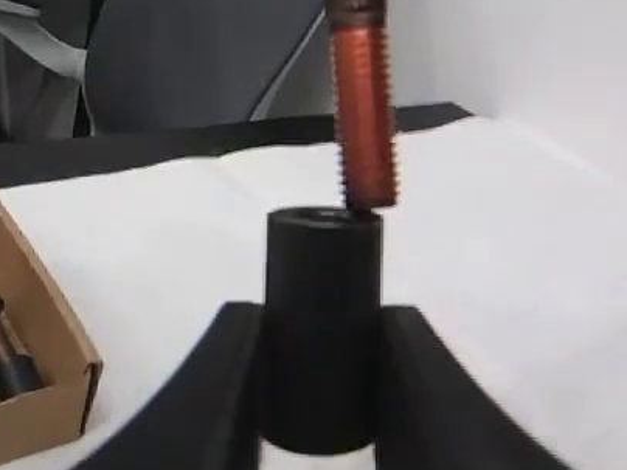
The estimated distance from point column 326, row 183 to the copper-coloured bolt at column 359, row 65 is 20.4 in.
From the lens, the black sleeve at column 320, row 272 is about 4.3 in away.
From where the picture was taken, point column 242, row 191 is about 22.6 in away.
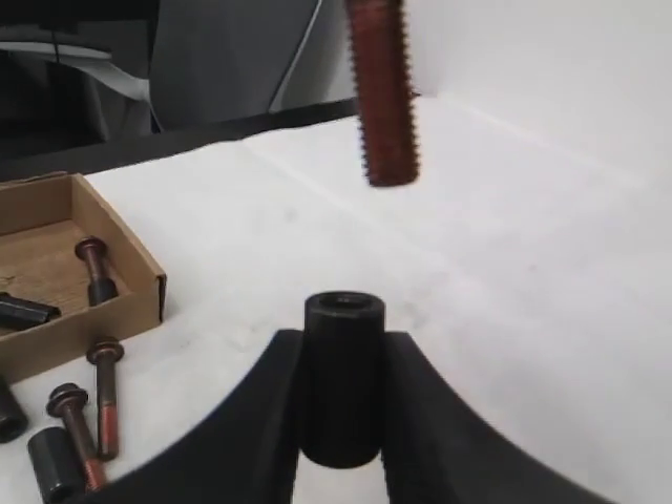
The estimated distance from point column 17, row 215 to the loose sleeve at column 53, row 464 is 8.9 in.
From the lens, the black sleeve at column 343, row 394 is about 4.0 in away.
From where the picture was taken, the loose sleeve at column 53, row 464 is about 9.6 in away.
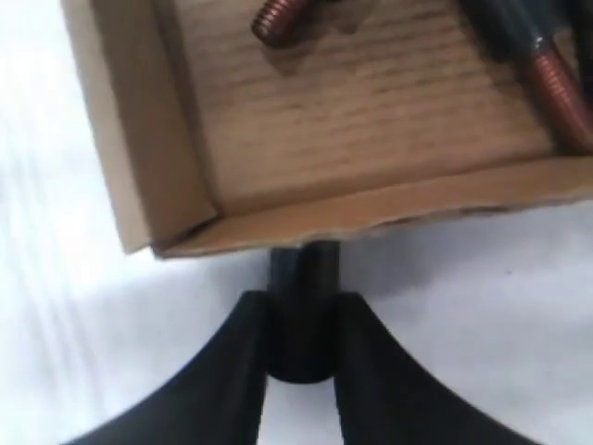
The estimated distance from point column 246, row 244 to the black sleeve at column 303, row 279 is 1.0 in.
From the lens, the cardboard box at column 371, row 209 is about 3.9 in away.
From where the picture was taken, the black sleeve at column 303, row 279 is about 4.3 in away.
